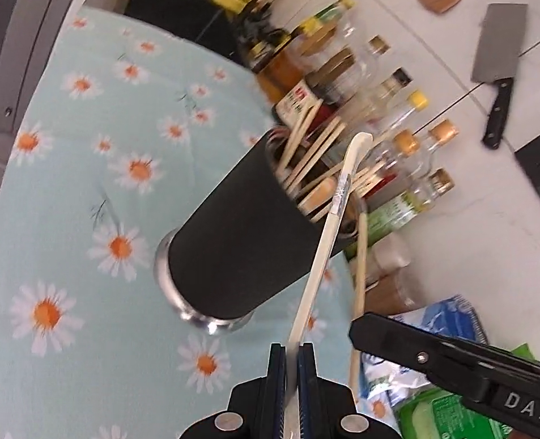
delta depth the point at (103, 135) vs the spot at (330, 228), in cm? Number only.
21.9

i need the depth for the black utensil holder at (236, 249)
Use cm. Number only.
25.9

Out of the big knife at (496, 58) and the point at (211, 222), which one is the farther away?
big knife at (496, 58)

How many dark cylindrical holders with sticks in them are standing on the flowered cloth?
There is one dark cylindrical holder.

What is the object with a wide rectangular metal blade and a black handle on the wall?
It is a cleaver.

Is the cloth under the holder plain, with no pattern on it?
No, it has a daisy pattern.

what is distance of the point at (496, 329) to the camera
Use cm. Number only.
39.2

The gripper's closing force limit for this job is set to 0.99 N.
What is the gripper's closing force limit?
0.99 N

